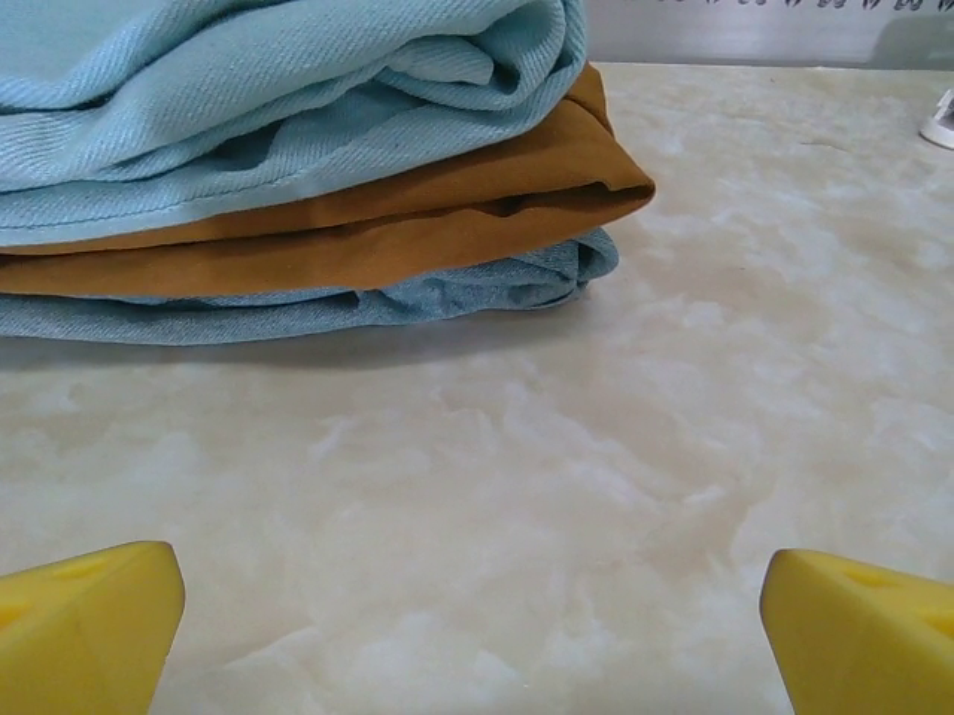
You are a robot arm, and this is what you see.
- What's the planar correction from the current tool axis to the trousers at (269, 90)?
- 4.8 centimetres left / 6.9 centimetres up
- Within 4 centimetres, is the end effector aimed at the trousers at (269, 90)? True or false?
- False
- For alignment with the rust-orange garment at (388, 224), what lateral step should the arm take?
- 2.4 centimetres left
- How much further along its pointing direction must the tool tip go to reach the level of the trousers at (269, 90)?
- 8.0 centimetres
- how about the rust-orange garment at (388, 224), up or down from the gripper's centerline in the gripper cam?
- Up
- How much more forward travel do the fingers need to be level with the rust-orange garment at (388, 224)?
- 9.6 centimetres
